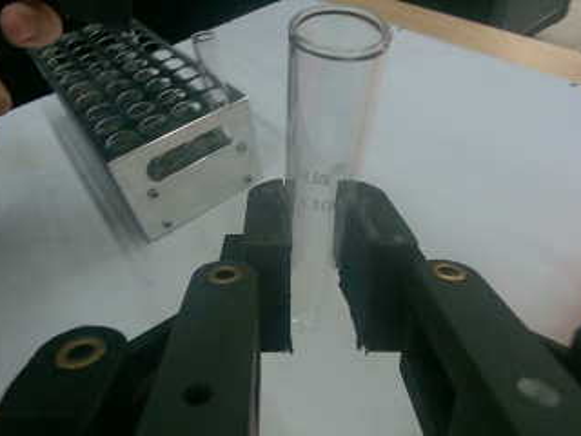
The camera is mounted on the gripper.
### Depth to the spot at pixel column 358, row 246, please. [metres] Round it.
0.08 metres, roughly.

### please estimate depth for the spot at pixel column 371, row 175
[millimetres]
The depth is 307 millimetres.

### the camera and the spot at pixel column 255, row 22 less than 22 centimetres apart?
no

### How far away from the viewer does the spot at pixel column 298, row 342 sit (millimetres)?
I'd estimate 223 millimetres.

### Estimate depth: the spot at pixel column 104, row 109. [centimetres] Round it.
Around 28 centimetres.

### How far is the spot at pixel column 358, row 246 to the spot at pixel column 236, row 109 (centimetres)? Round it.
~21 centimetres

